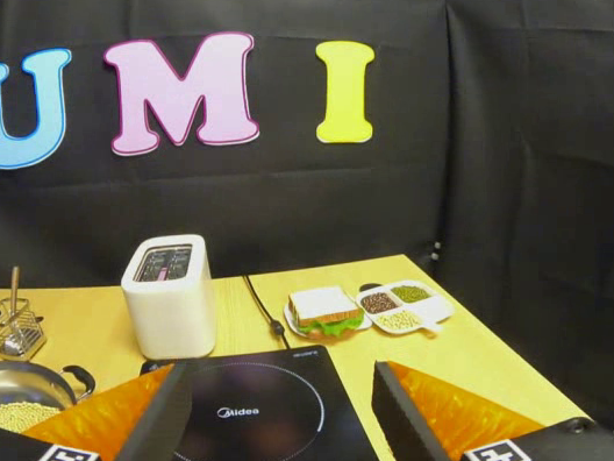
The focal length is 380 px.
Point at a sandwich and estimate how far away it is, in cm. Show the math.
Location: (327, 314)
Endpoints: (292, 318), (357, 306)
Span in the image = √((357 - 292)² + (318 - 306)²) = 66 px
Physical span ≈ 11.3 cm
Depth = focal length · physical span / span in the image = 380 · 11.3 / 66 = 65.1 cm
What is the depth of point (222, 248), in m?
0.988
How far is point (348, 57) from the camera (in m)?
0.940
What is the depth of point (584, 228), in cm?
67.8
